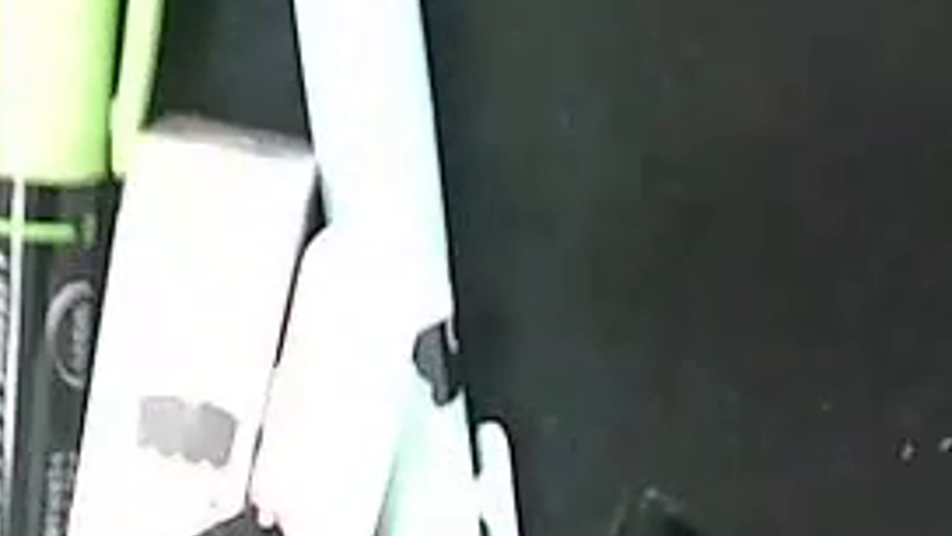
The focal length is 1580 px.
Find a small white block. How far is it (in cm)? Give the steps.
Pixel: (173, 369)
Edge pixels: (95, 362), (263, 392)
Size in the image = sqrt((263 - 95)^2 + (392 - 362)^2) = 171 px
True size ≈ 1.6 cm
Depth = focal length * true size / size in the image = 1580 * 1.6 / 171 = 14.8 cm
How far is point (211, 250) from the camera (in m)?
0.15
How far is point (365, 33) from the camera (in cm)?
14.6
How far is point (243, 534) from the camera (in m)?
0.13
